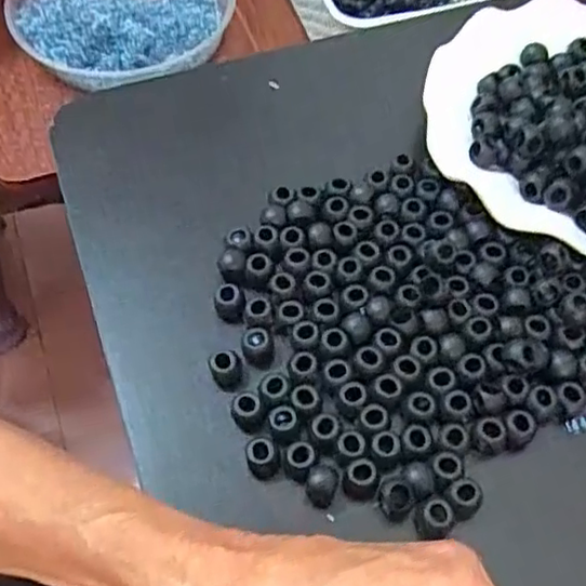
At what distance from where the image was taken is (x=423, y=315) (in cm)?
31.9

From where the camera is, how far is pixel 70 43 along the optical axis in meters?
0.721

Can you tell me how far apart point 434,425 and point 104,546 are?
14.2 centimetres

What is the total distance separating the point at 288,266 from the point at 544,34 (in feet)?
0.705

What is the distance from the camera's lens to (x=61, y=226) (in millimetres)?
1501

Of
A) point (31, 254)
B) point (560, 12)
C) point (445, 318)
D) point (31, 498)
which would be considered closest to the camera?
point (31, 498)

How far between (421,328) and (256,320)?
0.076 metres

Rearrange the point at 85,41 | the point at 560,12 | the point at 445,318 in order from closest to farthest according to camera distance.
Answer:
the point at 445,318 < the point at 560,12 < the point at 85,41

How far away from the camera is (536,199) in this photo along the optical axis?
353mm

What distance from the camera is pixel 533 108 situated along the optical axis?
1.200 ft

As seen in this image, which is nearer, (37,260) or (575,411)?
(575,411)

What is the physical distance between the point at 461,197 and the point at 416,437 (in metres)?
0.134

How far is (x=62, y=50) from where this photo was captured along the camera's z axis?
0.724 metres

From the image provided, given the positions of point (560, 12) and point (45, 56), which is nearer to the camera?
point (560, 12)

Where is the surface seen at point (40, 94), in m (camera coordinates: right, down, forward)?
(-0.261, -0.205, 0.751)

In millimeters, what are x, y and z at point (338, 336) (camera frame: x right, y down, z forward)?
(21, 20, 316)

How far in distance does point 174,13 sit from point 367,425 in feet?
1.949

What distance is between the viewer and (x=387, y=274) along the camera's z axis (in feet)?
1.103

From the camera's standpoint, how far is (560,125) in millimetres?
347

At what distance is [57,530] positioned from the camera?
0.246m

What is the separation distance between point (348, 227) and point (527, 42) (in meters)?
0.166

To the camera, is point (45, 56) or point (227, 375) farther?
point (45, 56)

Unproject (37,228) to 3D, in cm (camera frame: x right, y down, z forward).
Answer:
(-53.2, -13.1, 149.0)
